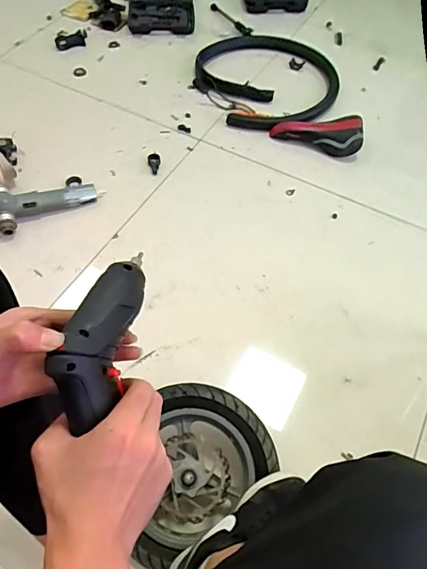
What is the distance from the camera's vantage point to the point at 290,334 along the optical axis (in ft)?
3.154

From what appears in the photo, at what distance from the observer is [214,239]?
1114 millimetres

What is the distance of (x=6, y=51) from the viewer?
159.5 centimetres

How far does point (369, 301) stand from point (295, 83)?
33.32 inches

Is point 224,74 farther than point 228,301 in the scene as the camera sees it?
Yes

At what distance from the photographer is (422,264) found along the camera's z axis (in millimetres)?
1086

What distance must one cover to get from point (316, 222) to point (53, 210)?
67.7 centimetres

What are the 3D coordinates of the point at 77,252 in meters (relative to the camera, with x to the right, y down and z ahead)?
(-0.333, -0.077, 1.078)

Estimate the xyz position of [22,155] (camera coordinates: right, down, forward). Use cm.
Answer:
(-56.4, -38.2, 129.9)

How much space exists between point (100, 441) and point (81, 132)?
52.52 inches

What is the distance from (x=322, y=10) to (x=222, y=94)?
0.684 m

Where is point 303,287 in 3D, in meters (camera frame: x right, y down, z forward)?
(0.212, 0.007, 1.039)

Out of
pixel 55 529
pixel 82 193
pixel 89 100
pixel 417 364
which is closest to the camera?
pixel 55 529

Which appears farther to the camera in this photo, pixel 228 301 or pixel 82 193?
pixel 82 193

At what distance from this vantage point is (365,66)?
155.1cm

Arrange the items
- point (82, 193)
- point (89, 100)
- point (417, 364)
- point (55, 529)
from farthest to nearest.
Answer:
point (89, 100) > point (82, 193) > point (417, 364) > point (55, 529)

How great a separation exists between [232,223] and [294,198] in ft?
0.643

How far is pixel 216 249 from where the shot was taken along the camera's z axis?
109.4 centimetres

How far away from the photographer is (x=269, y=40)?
1618mm

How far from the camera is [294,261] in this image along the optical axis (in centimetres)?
108.2

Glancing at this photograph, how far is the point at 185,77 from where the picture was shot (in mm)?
1487

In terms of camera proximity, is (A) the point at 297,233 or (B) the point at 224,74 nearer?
(A) the point at 297,233

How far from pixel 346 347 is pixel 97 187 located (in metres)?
0.760
